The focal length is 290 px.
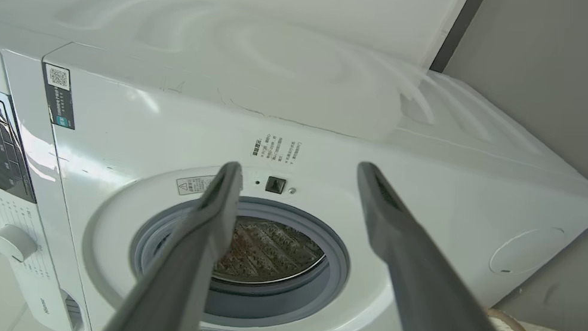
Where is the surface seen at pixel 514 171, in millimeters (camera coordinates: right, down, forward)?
(283, 8, 372)

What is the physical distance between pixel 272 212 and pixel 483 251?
318 mm

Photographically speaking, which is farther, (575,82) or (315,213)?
(575,82)

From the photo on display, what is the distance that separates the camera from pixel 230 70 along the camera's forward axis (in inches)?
14.05

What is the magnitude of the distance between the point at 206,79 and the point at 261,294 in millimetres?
490

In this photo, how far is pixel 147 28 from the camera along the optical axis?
0.38m

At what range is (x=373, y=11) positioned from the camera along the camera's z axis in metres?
0.78

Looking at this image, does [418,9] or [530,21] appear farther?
[418,9]

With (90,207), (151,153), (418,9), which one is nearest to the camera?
(151,153)

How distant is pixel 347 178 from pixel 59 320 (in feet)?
2.05

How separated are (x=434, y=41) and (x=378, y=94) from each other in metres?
0.52

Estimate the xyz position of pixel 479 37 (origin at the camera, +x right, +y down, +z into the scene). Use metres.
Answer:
(0.495, -0.340, 0.761)

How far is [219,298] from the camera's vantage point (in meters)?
0.60

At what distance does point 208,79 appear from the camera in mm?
318

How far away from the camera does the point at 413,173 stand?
0.34 m

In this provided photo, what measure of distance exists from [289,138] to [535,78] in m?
0.58

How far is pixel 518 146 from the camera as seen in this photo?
0.47 m

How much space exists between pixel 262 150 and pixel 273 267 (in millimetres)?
479

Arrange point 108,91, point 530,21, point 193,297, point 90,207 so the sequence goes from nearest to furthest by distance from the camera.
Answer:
1. point 193,297
2. point 108,91
3. point 90,207
4. point 530,21

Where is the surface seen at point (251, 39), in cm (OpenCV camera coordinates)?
(-7.2, -21.4, 49.1)

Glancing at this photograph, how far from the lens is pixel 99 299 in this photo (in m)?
0.50

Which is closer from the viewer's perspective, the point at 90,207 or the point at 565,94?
the point at 90,207

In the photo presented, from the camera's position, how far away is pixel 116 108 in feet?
0.93
